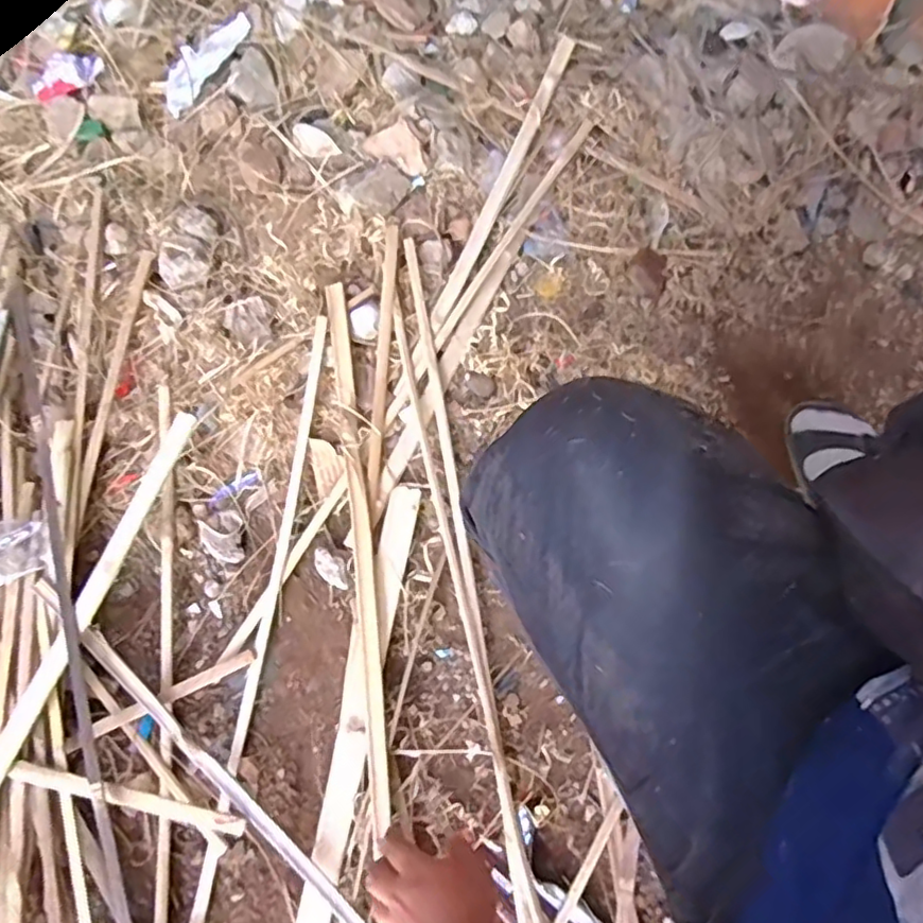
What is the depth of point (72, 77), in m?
0.95
